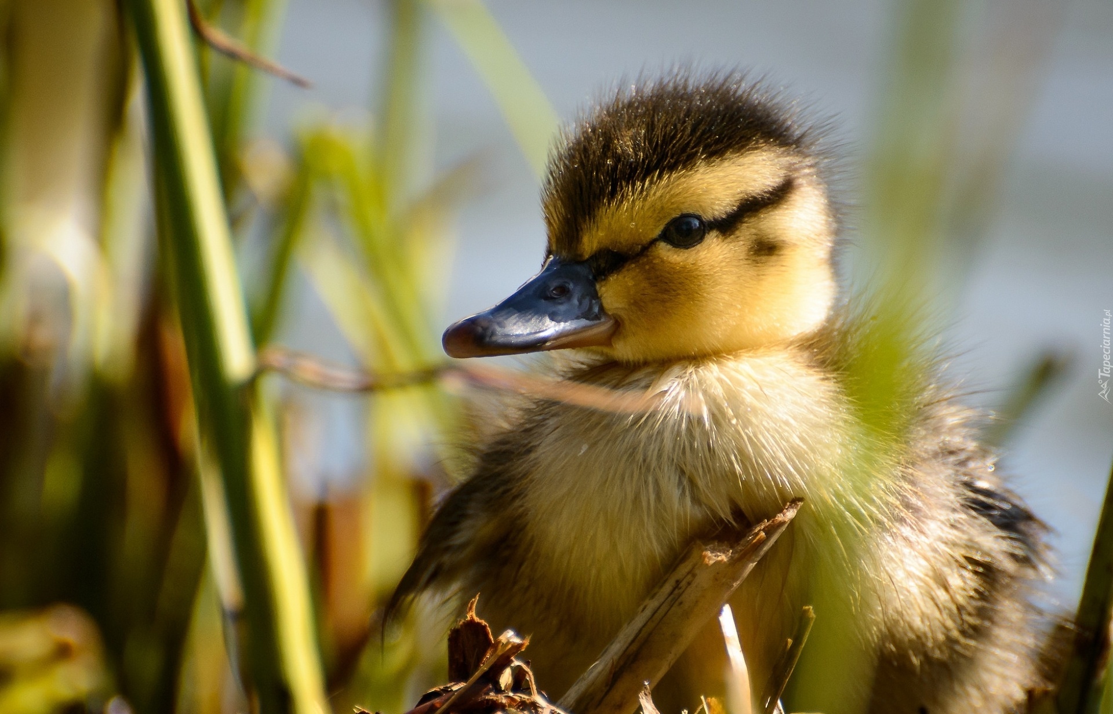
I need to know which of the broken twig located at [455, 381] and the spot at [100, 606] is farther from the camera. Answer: spot at [100, 606]
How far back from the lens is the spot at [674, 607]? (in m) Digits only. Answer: 0.196
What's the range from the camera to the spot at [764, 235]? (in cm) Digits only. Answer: 23.4
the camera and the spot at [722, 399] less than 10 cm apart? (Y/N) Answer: N
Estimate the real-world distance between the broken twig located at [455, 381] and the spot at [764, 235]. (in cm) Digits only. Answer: 5.0
